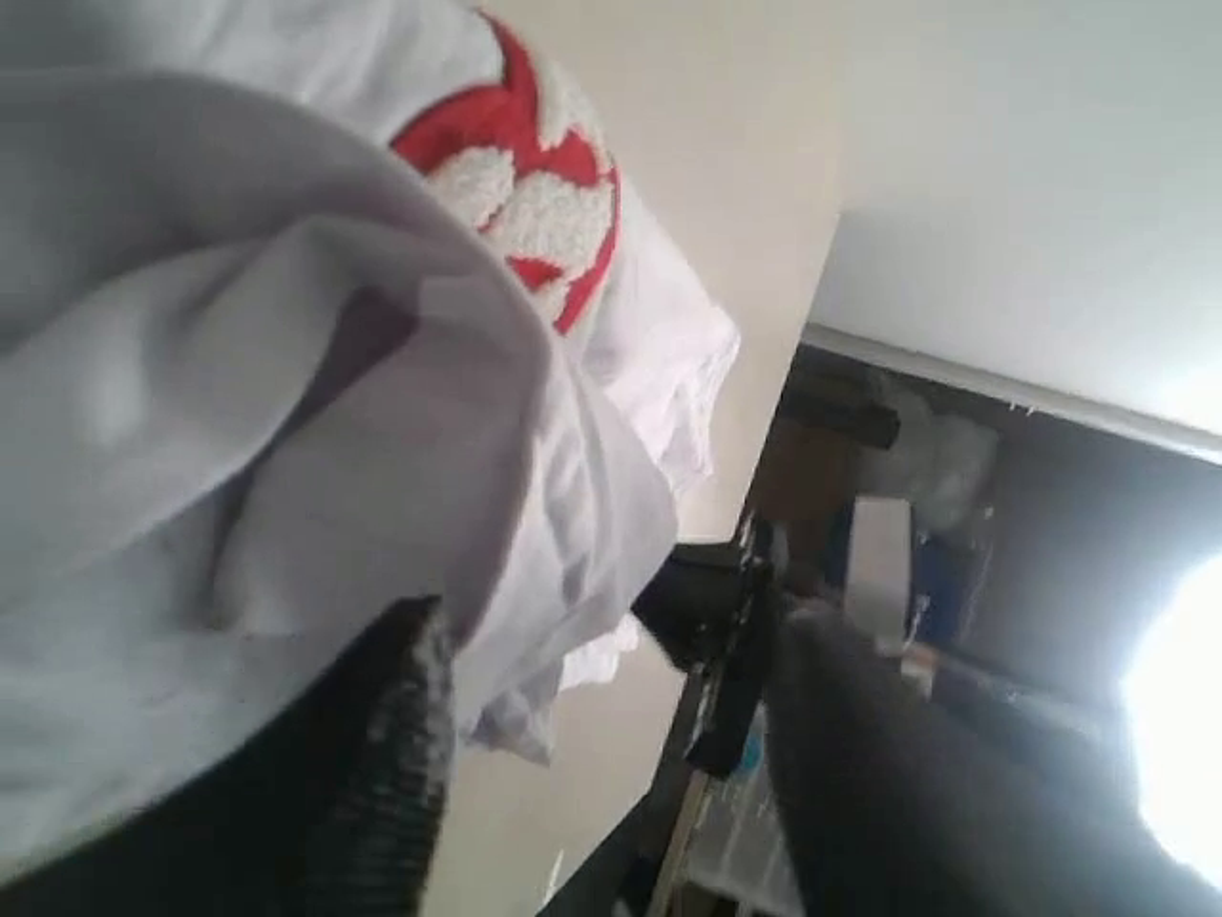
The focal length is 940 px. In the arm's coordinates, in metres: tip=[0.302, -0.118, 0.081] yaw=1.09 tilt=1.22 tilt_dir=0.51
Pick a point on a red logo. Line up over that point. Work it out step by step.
Red logo: at (516, 182)
Where the gripper would land: (24, 421)
Offset right in the image ~ 0.077 m
Offset up in the image ~ 0.005 m
Image right, in the arm's axes = (cos(yaw), sin(yaw)) = (cos(1.09), sin(1.09)) = (0.462, 0.887)
Image up, in the arm's axes = (-sin(yaw), cos(yaw)) = (-0.887, 0.462)
Move = offset right * image right + offset up * image up = 0.077 * (0.462, 0.887) + 0.005 * (-0.887, 0.462) = (0.031, 0.071) m
Target = tip + move = (0.302, -0.118) + (0.031, 0.071) = (0.333, -0.047) m
Distance to move = sqrt(0.031**2 + 0.071**2) = 0.077 m
Lined up before the move (within 0.02 m)? 0.077 >= 0.02, so no
